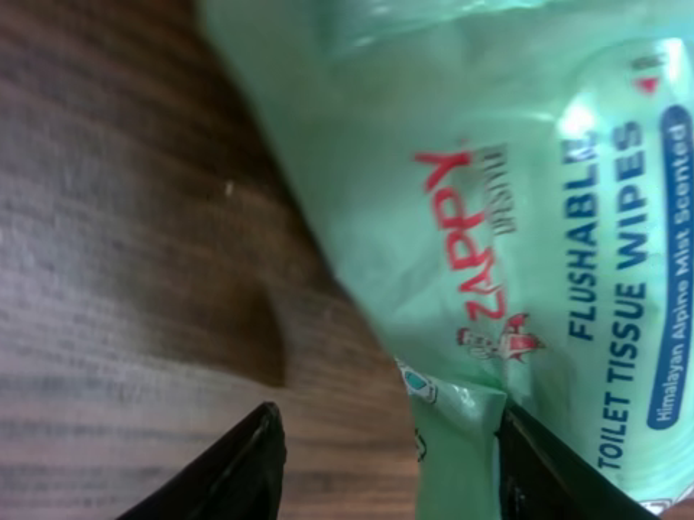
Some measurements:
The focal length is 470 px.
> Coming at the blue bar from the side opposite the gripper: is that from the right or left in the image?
Right.
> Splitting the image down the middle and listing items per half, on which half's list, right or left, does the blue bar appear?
Right.
